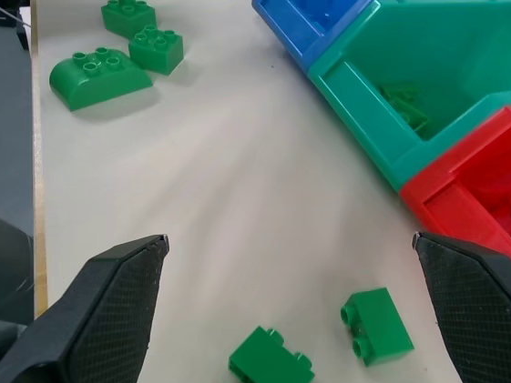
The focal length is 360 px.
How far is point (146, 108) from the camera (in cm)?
25.7
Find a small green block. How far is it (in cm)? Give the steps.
Position in the image: (369, 314)
Opposite edges: (362, 292), (387, 358)
Span in pixels = sqrt((387 - 362)**2 + (358 - 292)**2) = 71 px
Actual span ~ 3.1 cm
Distance from the camera = focal length * actual span / span in pixels = 360 * 3.1 / 71 = 15.7 cm
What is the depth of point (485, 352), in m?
0.071
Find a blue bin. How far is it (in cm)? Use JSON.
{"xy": [306, 25], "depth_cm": 27.0}
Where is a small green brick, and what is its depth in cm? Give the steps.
Position in the image: (157, 50)
Opposite edges: (129, 42), (182, 56)
Span in pixels = sqrt((182 - 129)**2 + (56 - 42)**2) = 55 px
Actual span ~ 4.1 cm
Distance from the camera = focal length * actual span / span in pixels = 360 * 4.1 / 55 = 26.8 cm
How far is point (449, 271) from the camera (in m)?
0.085
